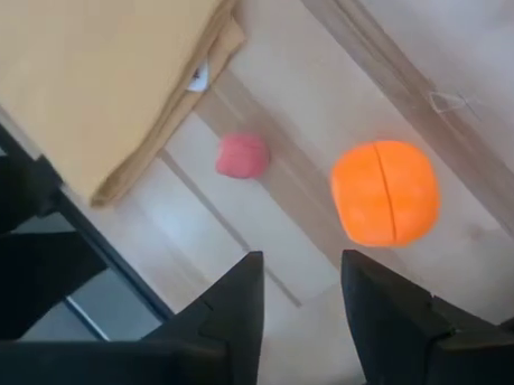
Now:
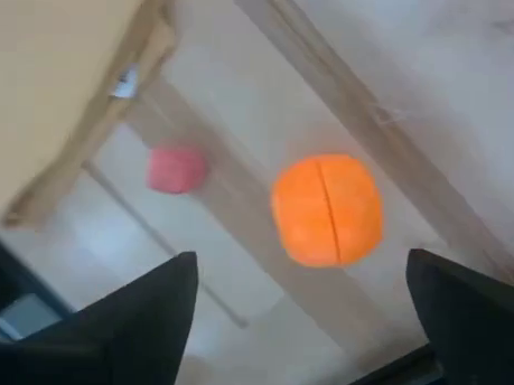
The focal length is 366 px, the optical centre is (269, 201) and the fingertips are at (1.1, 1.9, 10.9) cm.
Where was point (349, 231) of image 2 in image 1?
[406, 213]
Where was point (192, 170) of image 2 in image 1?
[257, 157]
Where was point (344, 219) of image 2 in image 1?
[401, 202]
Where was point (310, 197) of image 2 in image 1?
[368, 180]
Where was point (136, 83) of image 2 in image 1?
[207, 78]
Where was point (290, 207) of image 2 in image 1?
[349, 190]
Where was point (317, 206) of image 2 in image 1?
[375, 189]
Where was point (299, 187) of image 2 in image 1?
[358, 171]
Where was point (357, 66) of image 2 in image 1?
[417, 57]
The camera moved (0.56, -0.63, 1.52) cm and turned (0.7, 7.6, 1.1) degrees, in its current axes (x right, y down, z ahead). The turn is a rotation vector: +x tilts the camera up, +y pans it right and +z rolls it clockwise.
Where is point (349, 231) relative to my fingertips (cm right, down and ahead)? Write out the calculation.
Match in image 1: (406, 213)
Lens distortion: small
Corrected for the turn = (406, 213) rotated by (-0.7, -7.6, -1.1) degrees = (353, 215)
Shift in y = 215 - 231 = -16 px
Pixels from centre = 215 - 201 = 14 px
Depth = (focal length * move down - pixels from centre * move ahead) / shift = (366 * (-0.63) - 14 * 1.52) / (-16) = (-230.58 - 21.28) / (-16) = -251.86 / (-16) = 15.7 cm
Right of the camera = (x - centre x) * depth / focal length = (349 - 269) * 15.7 / 366 = 3.4 cm
Down from the camera = (y - centre y) * depth / focal length = (231 - 201) * 15.7 / 366 = 1.3 cm
From the fingertips = (right, down, depth) - fingertips = (3.4, 1.3, 15.7) - (1.1, 1.9, 10.9) = (2.3, -0.6, 4.8) cm
Between the fingers? no
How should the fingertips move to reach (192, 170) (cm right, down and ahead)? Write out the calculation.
Match in image 1: (257, 157)
Lens distortion: small
Corrected for the turn = (257, 157) rotated by (-0.7, -7.6, -1.1) degrees = (207, 162)
Shift in x = 207 - 192 = 15 px
Pixels from centre = 207 - 269 = -62 px
Depth = (focal length * move right - pixels from centre * move ahead) / shift = (366 * 0.56 - (-62) * 1.52) / 15 = (204.96 - (-94.24)) / 15 = 299.2 / 15 = 19.9 cm
Right of the camera = (x - centre x) * depth / focal length = (192 - 269) * 19.9 / 366 = -4.2 cm
Down from the camera = (y - centre y) * depth / focal length = (170 - 201) * 19.9 / 366 = -1.7 cm
From the fingertips = (right, down, depth) - fingertips = (-4.2, -1.7, 19.9) - (1.1, 1.9, 10.9) = (-5.3, -3.6, 9.0) cm
Between the fingers? no
